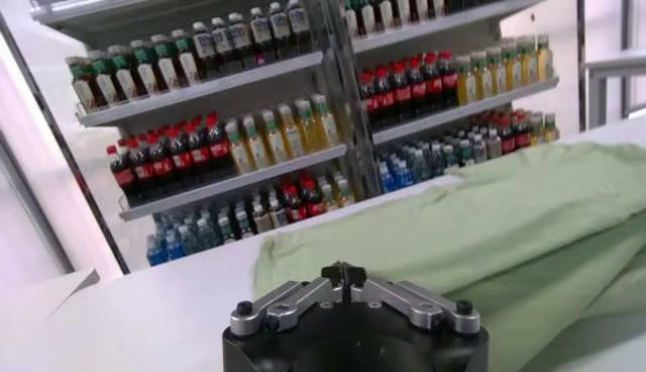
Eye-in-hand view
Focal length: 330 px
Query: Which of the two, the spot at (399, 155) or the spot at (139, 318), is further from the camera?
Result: the spot at (399, 155)
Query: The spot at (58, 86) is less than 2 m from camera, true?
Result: yes
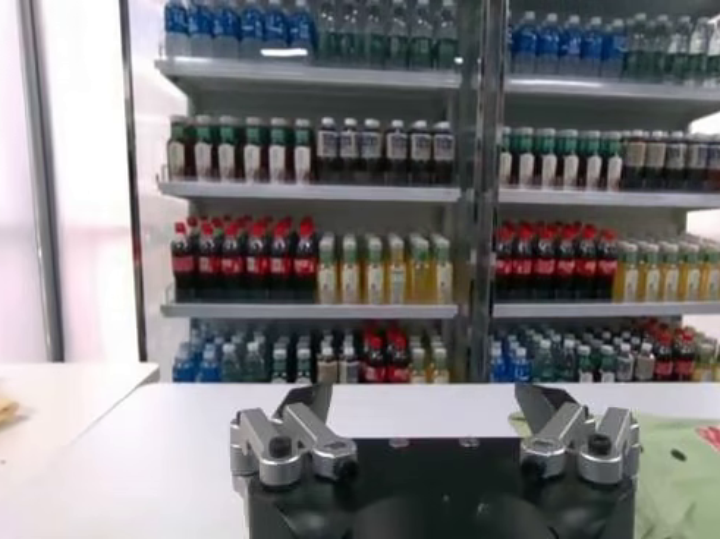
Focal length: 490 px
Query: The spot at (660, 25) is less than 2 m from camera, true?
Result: yes
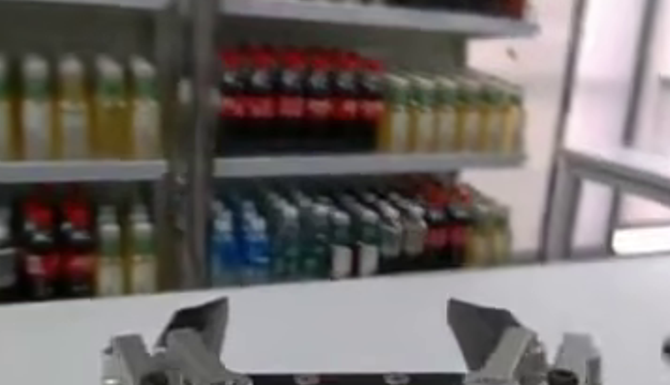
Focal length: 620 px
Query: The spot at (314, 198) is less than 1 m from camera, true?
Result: no
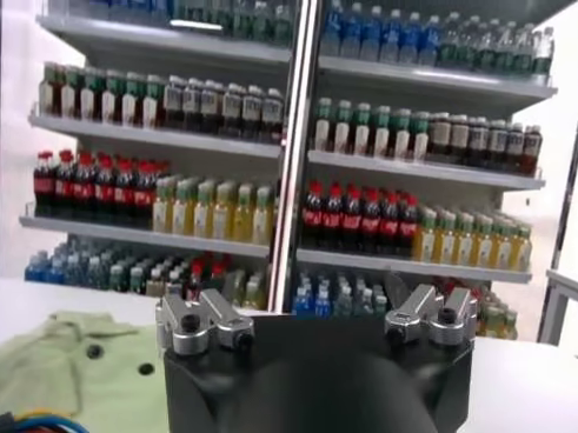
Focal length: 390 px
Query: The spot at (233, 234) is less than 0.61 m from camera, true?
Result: no
